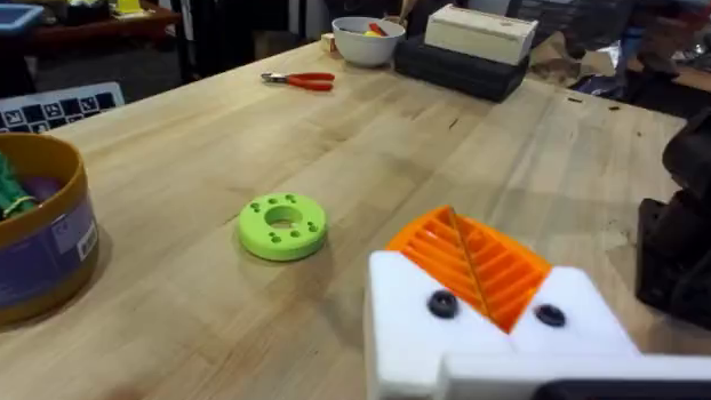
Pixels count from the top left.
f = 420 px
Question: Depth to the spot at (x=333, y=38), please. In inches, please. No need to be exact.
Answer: It's 37 in away.

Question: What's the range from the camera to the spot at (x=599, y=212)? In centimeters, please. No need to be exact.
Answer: It's 51 cm away.

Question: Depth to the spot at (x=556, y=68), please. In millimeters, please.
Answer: The depth is 1091 mm.

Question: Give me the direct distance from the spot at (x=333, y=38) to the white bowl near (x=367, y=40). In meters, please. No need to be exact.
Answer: Straight line: 0.15 m.

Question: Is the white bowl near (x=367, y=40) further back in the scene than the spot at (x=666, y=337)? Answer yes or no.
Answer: yes

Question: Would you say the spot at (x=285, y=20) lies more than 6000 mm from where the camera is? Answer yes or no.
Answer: no

